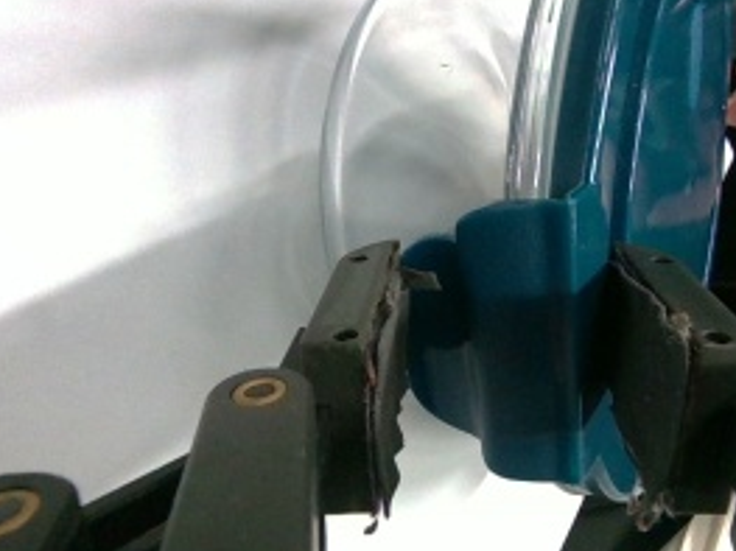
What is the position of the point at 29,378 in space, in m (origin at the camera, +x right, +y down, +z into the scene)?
(-0.061, 0.019, 0.119)

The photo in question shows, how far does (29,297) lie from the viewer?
0.405 feet

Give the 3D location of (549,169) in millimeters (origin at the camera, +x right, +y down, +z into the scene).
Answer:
(28, -17, 92)

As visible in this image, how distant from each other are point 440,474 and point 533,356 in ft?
0.309

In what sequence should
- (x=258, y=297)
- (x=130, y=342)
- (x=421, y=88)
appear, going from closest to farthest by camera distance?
(x=130, y=342), (x=258, y=297), (x=421, y=88)

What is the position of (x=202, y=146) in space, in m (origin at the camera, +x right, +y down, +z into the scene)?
(-0.040, -0.032, 0.157)

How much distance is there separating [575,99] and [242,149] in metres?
0.099

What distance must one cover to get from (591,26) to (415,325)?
56 millimetres

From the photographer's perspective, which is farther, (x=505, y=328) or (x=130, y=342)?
(x=130, y=342)

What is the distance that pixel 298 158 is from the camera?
0.176 m

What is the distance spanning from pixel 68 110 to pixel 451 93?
4.16 inches

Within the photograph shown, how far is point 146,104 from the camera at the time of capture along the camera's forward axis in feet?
0.495

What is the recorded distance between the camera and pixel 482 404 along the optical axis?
99 mm

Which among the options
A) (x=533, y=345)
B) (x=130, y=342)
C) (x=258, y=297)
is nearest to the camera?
(x=533, y=345)

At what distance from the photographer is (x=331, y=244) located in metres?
0.167

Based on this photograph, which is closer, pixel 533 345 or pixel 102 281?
pixel 533 345

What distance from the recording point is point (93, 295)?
0.131 metres

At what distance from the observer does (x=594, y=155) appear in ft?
0.290

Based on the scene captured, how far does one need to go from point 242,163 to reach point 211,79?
2.4 centimetres

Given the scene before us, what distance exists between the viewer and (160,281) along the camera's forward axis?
0.460 feet

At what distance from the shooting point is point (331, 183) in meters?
0.170
